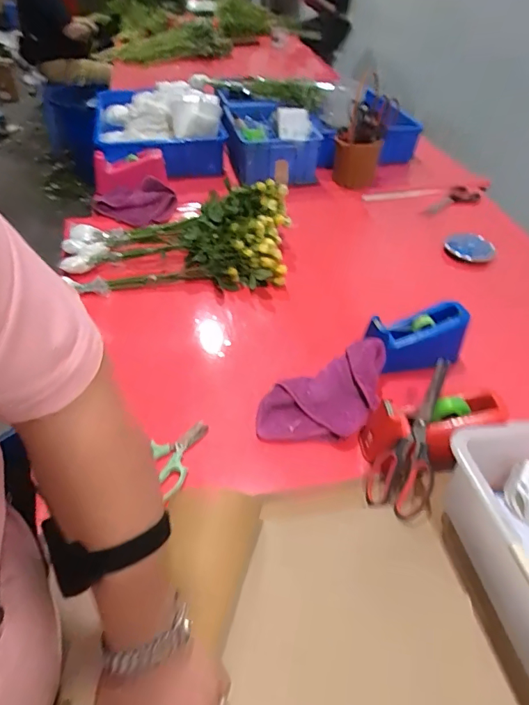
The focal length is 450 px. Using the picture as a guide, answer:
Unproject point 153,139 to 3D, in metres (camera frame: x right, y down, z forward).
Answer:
(-0.376, -0.723, 1.513)

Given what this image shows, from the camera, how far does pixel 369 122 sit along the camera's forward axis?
131.8 centimetres

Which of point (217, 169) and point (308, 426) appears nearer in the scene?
point (308, 426)

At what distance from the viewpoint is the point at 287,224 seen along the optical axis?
1.159 meters

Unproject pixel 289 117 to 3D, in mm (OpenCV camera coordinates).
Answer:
(79, -732, 1392)

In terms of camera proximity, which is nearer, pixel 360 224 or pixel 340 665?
pixel 340 665

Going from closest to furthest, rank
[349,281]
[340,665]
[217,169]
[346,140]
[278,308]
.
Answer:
1. [340,665]
2. [278,308]
3. [349,281]
4. [346,140]
5. [217,169]

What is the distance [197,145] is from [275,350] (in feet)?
2.794

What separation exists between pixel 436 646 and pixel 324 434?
331 millimetres

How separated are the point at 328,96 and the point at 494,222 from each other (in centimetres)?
77.8

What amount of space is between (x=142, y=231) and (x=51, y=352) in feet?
3.173

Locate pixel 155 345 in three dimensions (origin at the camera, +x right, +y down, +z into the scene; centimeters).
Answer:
(-24.8, -1.5, 101.8)

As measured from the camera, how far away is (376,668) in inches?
18.00

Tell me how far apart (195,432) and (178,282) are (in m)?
0.434

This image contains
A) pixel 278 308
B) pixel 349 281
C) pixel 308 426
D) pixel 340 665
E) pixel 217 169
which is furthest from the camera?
pixel 217 169

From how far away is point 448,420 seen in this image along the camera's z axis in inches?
26.12

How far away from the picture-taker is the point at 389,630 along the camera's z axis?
470mm

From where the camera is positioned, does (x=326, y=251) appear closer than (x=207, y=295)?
No

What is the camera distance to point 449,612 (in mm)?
477

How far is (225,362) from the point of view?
0.997 meters

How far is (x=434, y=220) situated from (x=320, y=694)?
47.32 inches

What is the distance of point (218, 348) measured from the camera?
99.8 cm

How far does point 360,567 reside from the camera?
497mm
